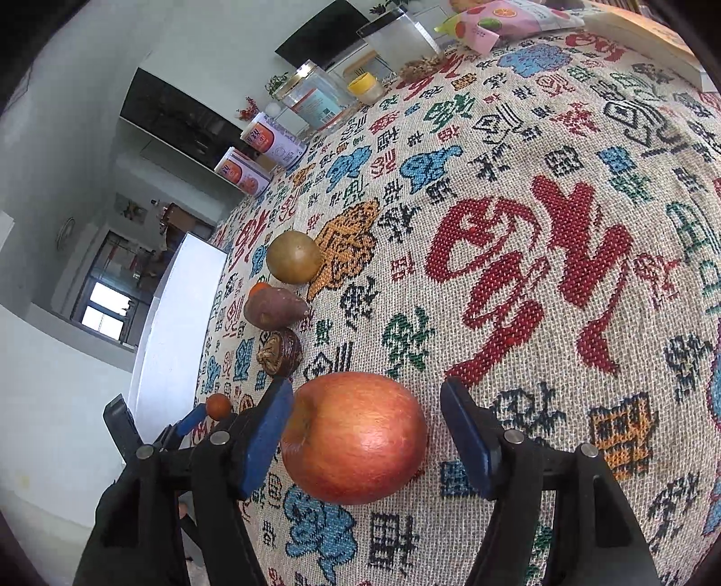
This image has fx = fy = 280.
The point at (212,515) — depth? Maybe 4.5 centimetres.
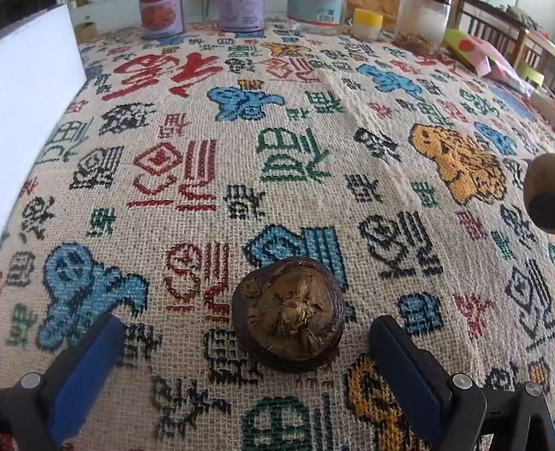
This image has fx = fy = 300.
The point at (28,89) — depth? Maybe 14.6 centimetres.
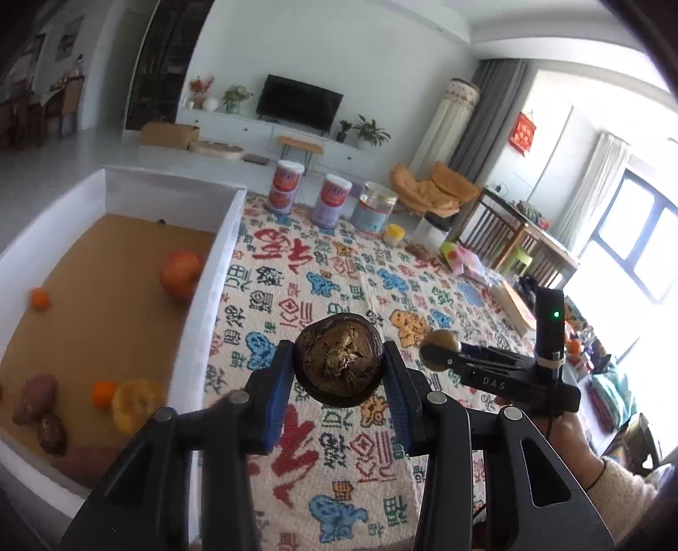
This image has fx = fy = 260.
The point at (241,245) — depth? Maybe 46.0 centimetres.
